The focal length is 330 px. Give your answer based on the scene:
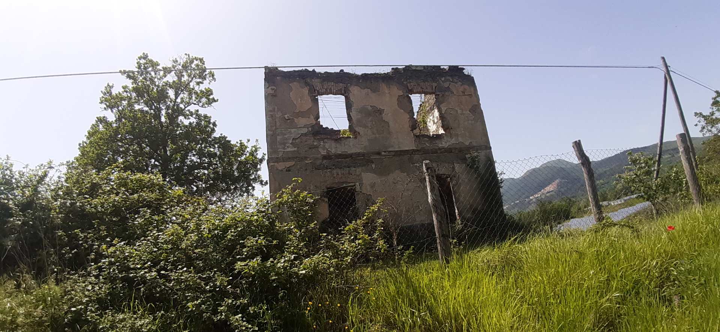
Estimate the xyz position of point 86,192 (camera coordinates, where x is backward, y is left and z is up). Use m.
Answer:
(-5.32, 4.46, -0.43)

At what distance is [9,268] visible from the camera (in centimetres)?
373

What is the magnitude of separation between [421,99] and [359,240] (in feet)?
31.5

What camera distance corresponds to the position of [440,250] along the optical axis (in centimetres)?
361

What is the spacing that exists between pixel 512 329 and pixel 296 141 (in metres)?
8.34

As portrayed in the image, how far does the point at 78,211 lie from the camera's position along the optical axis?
14.8ft

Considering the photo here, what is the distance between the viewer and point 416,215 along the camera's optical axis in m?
9.69

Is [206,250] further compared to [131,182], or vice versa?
[131,182]

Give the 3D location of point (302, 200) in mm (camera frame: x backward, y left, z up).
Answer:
(-5102, 908, -540)

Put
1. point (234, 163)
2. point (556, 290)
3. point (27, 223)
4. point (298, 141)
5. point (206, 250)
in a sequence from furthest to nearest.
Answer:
point (234, 163)
point (298, 141)
point (27, 223)
point (206, 250)
point (556, 290)

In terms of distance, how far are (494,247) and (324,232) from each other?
5517 mm

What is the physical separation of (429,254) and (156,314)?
3.55m

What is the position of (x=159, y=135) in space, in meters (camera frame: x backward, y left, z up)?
(-13.50, 8.32, 1.27)

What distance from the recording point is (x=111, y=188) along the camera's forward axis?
5363 millimetres

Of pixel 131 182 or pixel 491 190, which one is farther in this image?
pixel 491 190

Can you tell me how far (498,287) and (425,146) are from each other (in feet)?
26.6

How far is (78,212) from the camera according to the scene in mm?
4531

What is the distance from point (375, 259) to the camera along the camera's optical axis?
3846mm

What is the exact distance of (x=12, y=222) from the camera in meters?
3.89

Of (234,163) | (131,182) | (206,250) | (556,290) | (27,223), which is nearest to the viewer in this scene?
(556,290)

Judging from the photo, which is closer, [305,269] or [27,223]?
[305,269]

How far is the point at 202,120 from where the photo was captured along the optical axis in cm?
1520

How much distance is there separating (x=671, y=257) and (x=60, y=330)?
570cm
